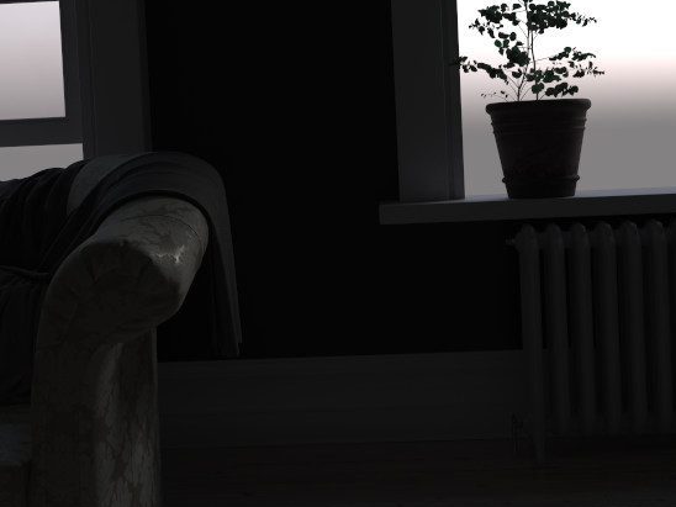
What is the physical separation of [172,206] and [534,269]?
4.85ft

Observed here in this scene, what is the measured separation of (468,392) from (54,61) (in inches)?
79.1

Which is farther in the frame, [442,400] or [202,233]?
[442,400]

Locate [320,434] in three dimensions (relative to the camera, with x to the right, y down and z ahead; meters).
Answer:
(-0.07, 0.69, 4.20)

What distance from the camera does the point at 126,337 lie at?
8.30 feet

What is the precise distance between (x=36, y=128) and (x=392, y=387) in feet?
5.48

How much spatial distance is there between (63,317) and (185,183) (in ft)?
1.79

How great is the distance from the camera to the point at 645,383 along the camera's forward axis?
379 cm

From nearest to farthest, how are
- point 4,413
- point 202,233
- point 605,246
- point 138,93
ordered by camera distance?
point 202,233 < point 4,413 < point 605,246 < point 138,93

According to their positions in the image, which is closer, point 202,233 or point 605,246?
point 202,233

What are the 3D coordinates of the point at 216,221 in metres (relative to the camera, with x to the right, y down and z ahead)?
(-0.32, -0.09, 2.88)

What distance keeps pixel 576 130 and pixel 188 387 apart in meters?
1.75

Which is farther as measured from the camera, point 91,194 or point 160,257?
point 91,194

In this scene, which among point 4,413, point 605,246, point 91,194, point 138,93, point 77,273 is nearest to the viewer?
point 77,273

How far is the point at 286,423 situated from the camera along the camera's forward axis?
4200 millimetres

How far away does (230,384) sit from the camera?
4217 millimetres

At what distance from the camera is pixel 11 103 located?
414cm

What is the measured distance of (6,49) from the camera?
412 centimetres

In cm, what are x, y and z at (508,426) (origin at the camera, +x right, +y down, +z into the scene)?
(64, 65, 416)

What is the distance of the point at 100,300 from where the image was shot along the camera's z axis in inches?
99.0

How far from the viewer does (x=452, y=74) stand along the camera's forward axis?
397 centimetres

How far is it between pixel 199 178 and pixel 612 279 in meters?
1.54

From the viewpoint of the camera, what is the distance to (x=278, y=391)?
4207 mm
